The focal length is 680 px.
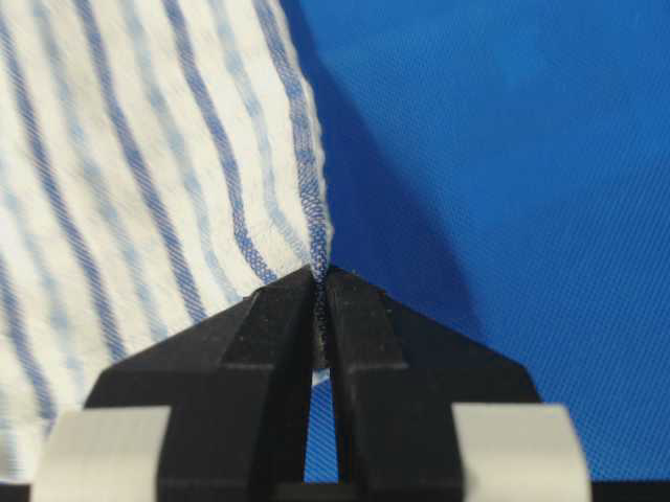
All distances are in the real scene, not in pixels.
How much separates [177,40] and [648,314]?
155 mm

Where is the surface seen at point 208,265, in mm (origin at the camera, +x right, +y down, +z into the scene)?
(-33, 1, 187)

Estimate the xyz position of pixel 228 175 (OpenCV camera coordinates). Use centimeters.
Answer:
(-2.8, -2.4, 19.0)

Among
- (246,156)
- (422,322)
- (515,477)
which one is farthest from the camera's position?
(246,156)

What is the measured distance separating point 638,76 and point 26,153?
0.177m

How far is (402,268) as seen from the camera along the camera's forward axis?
0.195m

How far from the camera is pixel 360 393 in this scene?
8.2 centimetres

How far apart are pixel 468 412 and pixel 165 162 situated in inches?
5.56

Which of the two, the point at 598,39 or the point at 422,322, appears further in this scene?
the point at 598,39

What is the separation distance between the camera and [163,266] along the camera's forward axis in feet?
0.622

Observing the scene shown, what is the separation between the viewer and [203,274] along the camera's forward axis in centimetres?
18.7

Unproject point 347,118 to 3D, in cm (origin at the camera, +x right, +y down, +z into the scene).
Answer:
(0.5, -4.2, 20.3)

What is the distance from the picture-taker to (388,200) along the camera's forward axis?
198mm

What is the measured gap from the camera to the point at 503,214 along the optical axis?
0.635 feet

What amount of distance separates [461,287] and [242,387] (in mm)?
119

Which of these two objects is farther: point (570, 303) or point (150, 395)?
point (570, 303)

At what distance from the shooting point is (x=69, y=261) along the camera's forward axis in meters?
0.191

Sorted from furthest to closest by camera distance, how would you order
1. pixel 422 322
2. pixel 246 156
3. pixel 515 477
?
pixel 246 156 > pixel 422 322 > pixel 515 477

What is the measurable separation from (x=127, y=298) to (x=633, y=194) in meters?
0.143

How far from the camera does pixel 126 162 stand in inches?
7.71

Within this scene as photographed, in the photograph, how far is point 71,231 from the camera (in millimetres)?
192

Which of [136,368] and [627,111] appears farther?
[627,111]
